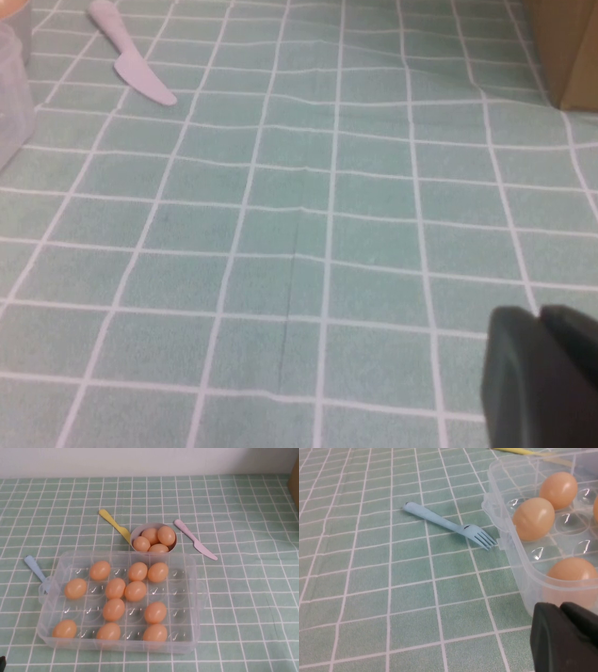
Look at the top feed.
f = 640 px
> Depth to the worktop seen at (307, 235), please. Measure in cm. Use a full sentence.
The worktop seen at (307, 235) sits 32.6 centimeters from the camera.
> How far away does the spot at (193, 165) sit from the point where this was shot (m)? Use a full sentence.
The camera sees the spot at (193, 165) at a depth of 0.370 meters.
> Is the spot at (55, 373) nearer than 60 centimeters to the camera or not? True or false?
true
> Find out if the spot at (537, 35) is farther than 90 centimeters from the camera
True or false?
false
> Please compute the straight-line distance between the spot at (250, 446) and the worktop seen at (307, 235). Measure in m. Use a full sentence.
As the crow flies, the spot at (250, 446) to the worktop seen at (307, 235) is 0.119 meters.
